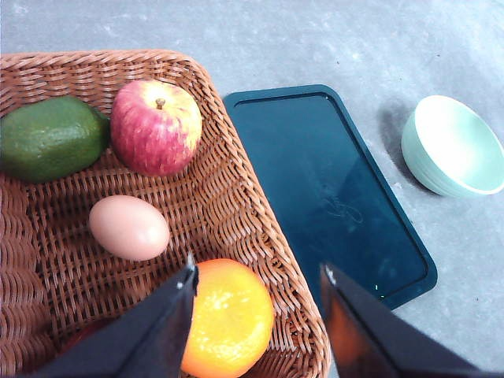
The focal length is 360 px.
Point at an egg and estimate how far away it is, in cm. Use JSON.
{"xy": [127, 224], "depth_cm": 25.2}
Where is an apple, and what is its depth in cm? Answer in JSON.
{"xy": [156, 117], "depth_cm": 26.5}
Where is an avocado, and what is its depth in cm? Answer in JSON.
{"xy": [55, 137], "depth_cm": 25.1}
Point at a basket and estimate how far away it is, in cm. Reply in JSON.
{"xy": [61, 283], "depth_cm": 25.6}
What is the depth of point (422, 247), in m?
0.397
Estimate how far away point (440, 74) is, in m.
0.592
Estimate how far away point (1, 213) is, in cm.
24.1
